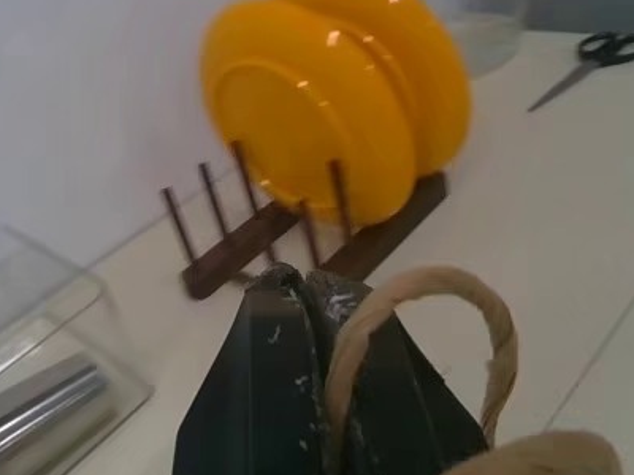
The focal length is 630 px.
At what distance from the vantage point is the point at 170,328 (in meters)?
0.472

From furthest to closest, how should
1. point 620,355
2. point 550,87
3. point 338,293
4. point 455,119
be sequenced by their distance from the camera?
point 550,87
point 455,119
point 620,355
point 338,293

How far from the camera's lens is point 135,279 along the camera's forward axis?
53.6cm

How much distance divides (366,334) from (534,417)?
12.22 inches

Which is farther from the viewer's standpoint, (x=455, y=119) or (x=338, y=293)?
(x=455, y=119)

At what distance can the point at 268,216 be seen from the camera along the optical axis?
540 millimetres

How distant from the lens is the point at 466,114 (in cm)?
49.4

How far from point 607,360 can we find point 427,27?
253 mm

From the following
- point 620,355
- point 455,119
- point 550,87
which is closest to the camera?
point 620,355

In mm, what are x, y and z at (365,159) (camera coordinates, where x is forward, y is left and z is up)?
(420, -30, 52)

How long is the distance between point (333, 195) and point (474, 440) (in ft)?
1.278

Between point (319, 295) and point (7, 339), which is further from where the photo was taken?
point (7, 339)

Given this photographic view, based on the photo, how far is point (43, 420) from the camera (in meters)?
0.369

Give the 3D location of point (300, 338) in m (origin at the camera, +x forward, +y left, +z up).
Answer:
(0.072, 0.002, -0.012)

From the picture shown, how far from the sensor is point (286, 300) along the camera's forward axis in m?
0.080

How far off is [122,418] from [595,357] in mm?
293

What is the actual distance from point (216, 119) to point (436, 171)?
0.186 metres

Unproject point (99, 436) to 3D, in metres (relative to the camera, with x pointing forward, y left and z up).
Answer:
(0.397, 0.143, -0.131)

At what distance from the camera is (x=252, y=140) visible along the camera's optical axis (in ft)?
1.585

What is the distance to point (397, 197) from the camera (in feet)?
1.469

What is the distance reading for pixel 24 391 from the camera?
37.2cm

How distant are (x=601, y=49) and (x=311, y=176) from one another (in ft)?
1.393
